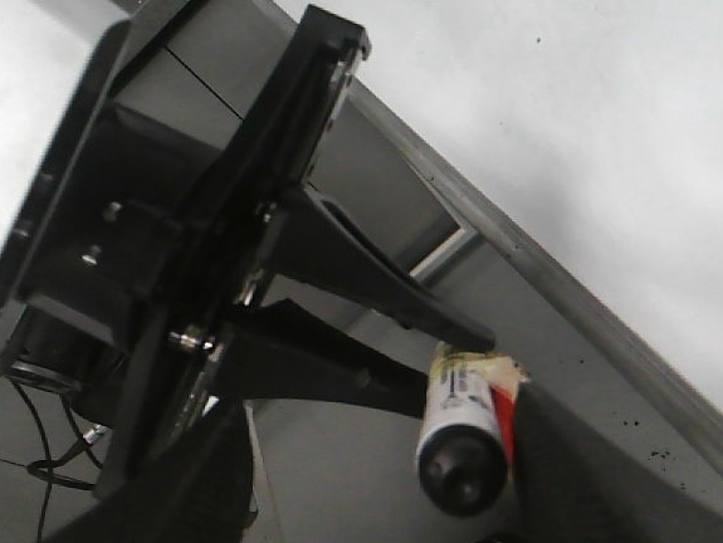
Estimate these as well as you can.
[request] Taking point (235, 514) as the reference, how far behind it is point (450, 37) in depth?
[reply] Approx. 9.3 inches
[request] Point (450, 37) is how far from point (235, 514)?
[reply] Approx. 11.8 inches
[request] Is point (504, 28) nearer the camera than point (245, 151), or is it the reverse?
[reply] Point (245, 151)
